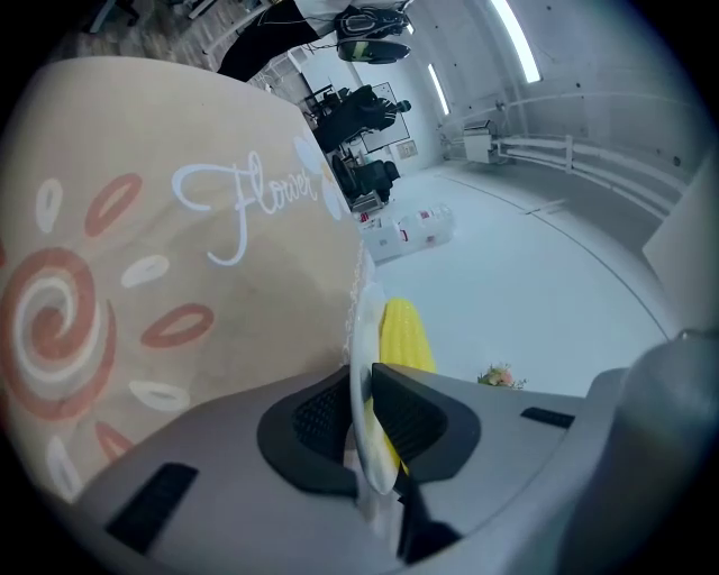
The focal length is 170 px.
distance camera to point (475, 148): 89.0 inches
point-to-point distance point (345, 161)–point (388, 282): 74.8 inches
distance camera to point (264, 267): 3.8 inches
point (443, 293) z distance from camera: 37.4 inches
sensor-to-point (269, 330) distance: 3.4 inches
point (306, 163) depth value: 7.5 inches
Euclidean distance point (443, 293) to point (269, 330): 40.1 inches
